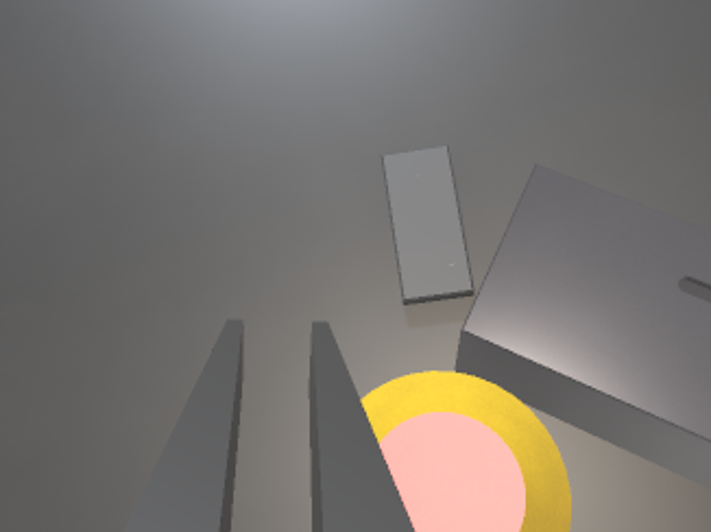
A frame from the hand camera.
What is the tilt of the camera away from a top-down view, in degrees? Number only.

16

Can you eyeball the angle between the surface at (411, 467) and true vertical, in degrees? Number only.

90

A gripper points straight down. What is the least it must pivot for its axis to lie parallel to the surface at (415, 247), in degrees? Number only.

90

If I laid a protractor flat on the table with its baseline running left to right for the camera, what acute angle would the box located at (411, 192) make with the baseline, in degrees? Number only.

83

